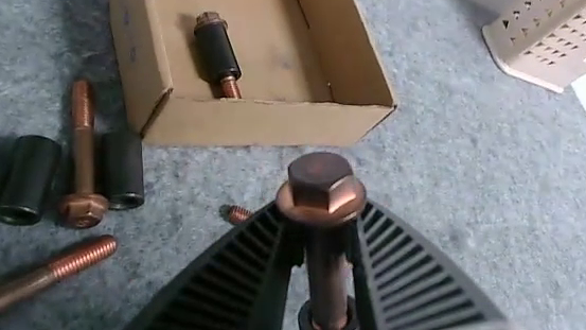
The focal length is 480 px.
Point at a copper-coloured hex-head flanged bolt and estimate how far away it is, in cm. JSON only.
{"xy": [223, 69], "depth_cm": 28.2}
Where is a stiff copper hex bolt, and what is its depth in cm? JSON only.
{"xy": [83, 209], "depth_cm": 20.2}
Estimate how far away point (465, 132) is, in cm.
44.8
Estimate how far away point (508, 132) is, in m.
0.500
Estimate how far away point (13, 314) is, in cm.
18.1
